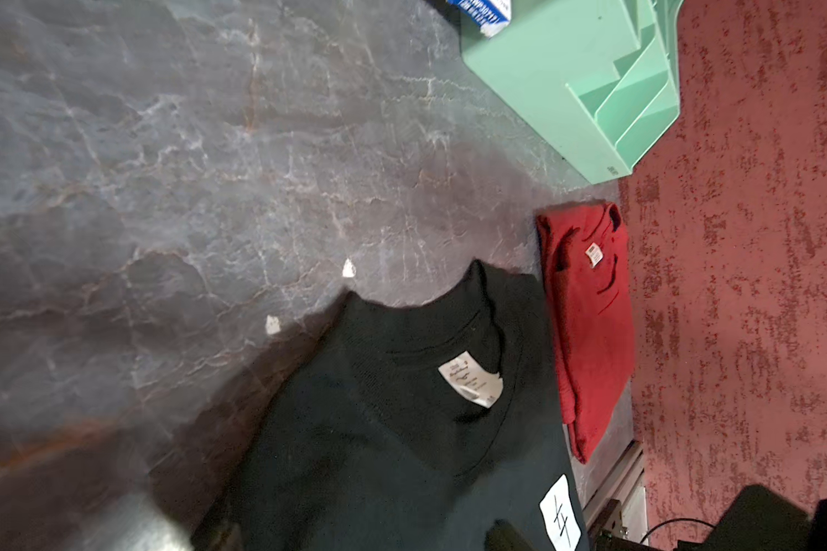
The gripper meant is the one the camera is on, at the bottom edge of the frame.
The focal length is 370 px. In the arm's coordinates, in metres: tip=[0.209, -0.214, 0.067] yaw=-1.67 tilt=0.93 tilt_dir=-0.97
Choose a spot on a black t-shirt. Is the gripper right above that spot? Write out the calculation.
Black t-shirt: pixel (381, 475)
Going straight down, the gripper lands at: (254, 488)
Error right in the picture: about 0.062 m
Error up in the picture: about -0.007 m (as if seen from straight overhead; perspective puts the point's pixel above the landing spot)
Picture right, in the arm's axes = (cos(yaw), sin(yaw)) = (cos(-1.67), sin(-1.67)) = (-0.099, -0.995)
Picture up, in the arm's axes = (-sin(yaw), cos(yaw)) = (0.995, -0.099)
Move = error right * picture right + error up * picture up = 0.062 * (-0.099, -0.995) + (-0.007) * (0.995, -0.099) = (-0.013, -0.061) m
Goal = tip + move = (0.209, -0.214) + (-0.013, -0.061) = (0.196, -0.275) m
Distance to move = sqrt((-0.013)^2 + (-0.061)^2) = 0.062 m
Lined up (within 0.02 m)? 0.062 >= 0.02, so no
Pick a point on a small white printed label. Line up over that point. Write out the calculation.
Small white printed label: pixel (473, 383)
Going straight down, the gripper lands at: (254, 488)
Error right in the picture: about 0.146 m
Error up in the picture: about 0.029 m
Picture right, in the arm's axes = (cos(yaw), sin(yaw)) = (cos(-1.67), sin(-1.67)) = (-0.099, -0.995)
Picture up, in the arm's axes = (-sin(yaw), cos(yaw)) = (0.995, -0.099)
Move = error right * picture right + error up * picture up = 0.146 * (-0.099, -0.995) + 0.029 * (0.995, -0.099) = (0.014, -0.148) m
Goal = tip + move = (0.209, -0.214) + (0.014, -0.148) = (0.223, -0.362) m
Distance to move = sqrt(0.014^2 + (-0.148)^2) = 0.149 m
Lined up before moving (within 0.02 m)? 0.149 >= 0.02, so no
